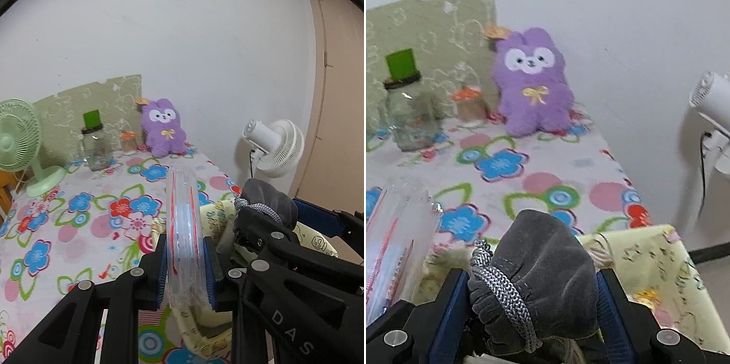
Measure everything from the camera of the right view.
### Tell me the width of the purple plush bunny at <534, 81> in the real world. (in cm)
12.6 cm

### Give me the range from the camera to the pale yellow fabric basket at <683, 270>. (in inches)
7.5 in

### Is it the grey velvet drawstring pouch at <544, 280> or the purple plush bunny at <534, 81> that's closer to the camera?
the grey velvet drawstring pouch

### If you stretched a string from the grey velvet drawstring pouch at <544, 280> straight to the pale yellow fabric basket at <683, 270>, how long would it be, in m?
0.125 m

